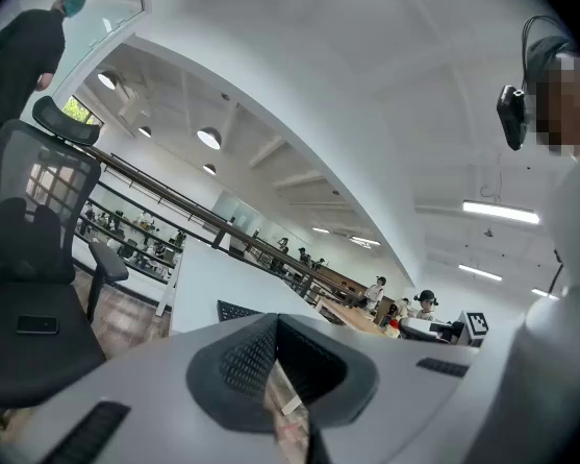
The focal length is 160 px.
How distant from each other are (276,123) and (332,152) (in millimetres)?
779

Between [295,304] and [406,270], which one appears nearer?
[295,304]

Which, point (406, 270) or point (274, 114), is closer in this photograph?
point (274, 114)

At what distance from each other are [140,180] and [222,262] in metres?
0.975

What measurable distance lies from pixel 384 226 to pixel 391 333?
179.8 cm

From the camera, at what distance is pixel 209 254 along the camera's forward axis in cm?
98.8

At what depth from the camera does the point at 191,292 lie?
427 mm

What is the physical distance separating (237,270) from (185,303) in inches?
27.15

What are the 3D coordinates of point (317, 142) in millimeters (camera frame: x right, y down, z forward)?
(323, -1031, 1664)

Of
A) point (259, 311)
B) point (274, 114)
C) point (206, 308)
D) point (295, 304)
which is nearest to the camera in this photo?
point (206, 308)

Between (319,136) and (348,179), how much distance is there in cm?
69.6

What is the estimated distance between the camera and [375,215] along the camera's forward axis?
2.408m

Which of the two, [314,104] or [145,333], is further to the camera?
[314,104]

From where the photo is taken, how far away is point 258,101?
4.015 feet

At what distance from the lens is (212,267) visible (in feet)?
2.603

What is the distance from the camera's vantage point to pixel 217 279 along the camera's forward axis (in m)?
0.666

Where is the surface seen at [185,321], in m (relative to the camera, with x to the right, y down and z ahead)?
(-0.247, 0.216, 0.293)

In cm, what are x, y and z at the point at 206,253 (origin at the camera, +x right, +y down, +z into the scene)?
(-57.1, 14.9, 97.3)

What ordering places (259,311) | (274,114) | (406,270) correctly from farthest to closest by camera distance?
(406,270) > (274,114) > (259,311)

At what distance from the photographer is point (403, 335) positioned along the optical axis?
0.791ft

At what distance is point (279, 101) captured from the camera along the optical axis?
4.376 feet

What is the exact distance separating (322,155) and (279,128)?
22.66 inches

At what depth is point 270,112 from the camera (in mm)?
1302
